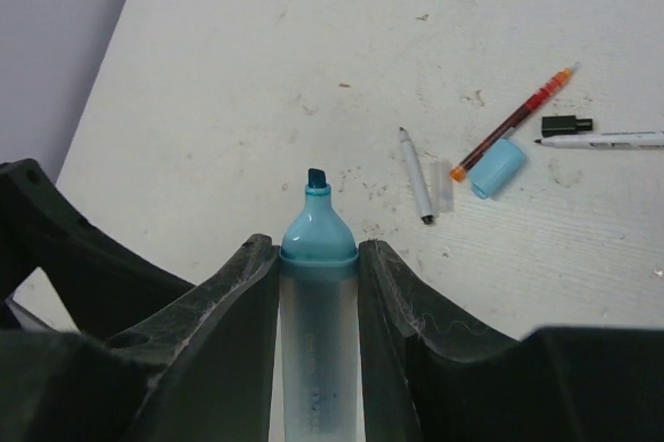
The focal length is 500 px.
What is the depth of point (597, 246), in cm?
33.1
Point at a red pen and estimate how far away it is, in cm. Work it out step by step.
Pixel: (559, 80)
Endpoints: (453, 178), (577, 63)
Span in the image = sqrt((577 - 453)**2 + (178 - 63)**2) = 169 px
Actual span ~ 12.4 cm
Depth = focal length * actual span / span in the image = 500 * 12.4 / 169 = 36.7 cm
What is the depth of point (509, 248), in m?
0.358
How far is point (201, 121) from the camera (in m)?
0.550
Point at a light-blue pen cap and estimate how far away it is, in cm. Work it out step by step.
Pixel: (502, 160)
Endpoints: (473, 190), (517, 147)
Span in the image = sqrt((517 - 473)**2 + (190 - 147)**2) = 62 px
Actual span ~ 4.4 cm
Depth = focal length * actual span / span in the image = 500 * 4.4 / 62 = 35.5 cm
